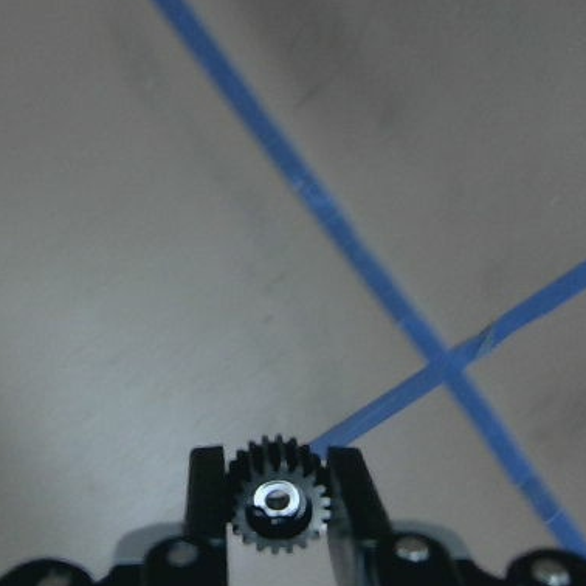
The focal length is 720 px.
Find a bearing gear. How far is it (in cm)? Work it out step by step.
Location: (282, 504)
Edge pixels: (277, 436), (282, 547)
Size in the image = √((282 - 277)² + (547 - 436)²) = 111 px
True size ≈ 2.2 cm
Depth = focal length · true size / size in the image = 720 · 2.2 / 111 = 14.3 cm
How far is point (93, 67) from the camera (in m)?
0.26
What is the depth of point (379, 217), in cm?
27.3
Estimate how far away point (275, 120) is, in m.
0.27
